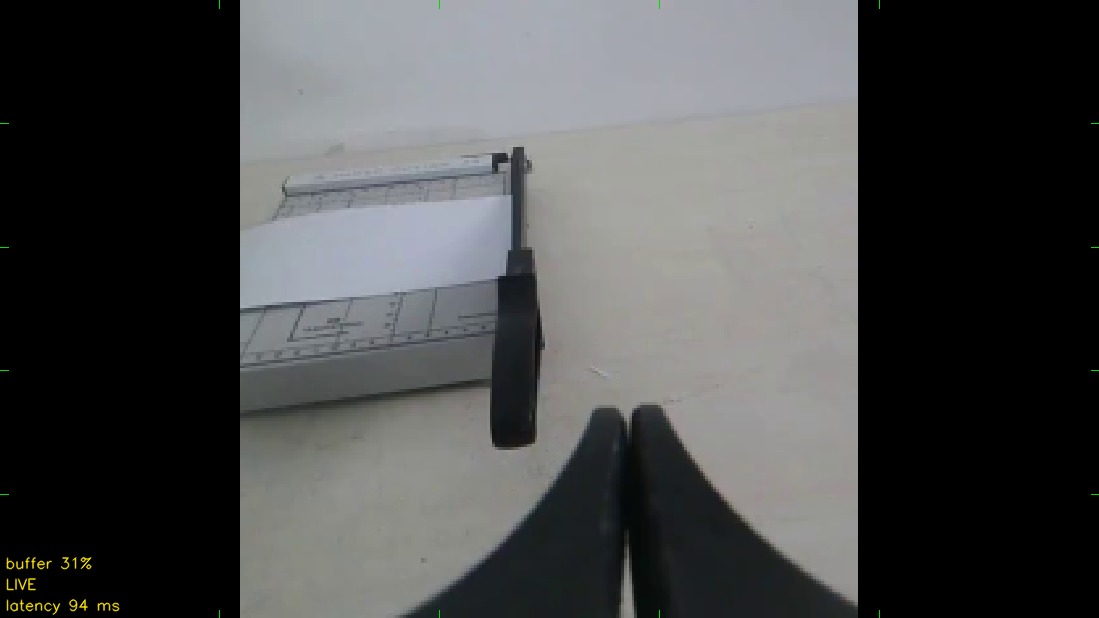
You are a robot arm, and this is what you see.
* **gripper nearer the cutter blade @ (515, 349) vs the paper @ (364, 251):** the cutter blade
